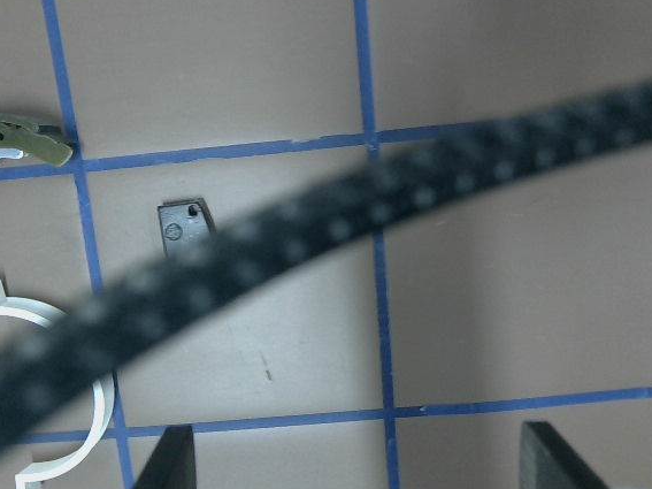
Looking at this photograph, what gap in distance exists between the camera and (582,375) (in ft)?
1.518

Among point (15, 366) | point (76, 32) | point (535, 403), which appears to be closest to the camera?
point (15, 366)

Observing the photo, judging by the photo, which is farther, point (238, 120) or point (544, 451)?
point (238, 120)

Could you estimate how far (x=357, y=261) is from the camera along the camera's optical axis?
444mm

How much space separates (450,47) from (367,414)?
31.2cm

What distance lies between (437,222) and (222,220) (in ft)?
0.579

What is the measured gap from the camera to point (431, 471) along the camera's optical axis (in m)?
0.480

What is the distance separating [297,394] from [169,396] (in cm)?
11.3

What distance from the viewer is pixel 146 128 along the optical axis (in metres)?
0.425

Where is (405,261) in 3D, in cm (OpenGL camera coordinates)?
(6.6, -1.4, -44.4)

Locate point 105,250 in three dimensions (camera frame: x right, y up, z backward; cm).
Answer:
(-18.5, -0.5, -44.3)

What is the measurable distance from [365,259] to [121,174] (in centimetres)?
21.2

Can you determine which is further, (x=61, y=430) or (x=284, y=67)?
(x=61, y=430)

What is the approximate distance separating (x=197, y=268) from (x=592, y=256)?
1.394 ft

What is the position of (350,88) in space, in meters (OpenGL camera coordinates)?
(0.019, 0.123, -0.418)

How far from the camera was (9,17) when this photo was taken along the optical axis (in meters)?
0.408

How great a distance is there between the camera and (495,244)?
0.441m

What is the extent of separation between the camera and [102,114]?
42.2 cm

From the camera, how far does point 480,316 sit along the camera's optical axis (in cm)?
45.3

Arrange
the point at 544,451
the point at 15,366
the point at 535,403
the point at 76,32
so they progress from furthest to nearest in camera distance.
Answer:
the point at 535,403 → the point at 76,32 → the point at 544,451 → the point at 15,366

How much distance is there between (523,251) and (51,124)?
394 mm

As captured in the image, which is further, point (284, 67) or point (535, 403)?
point (535, 403)

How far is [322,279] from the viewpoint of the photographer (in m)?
0.447
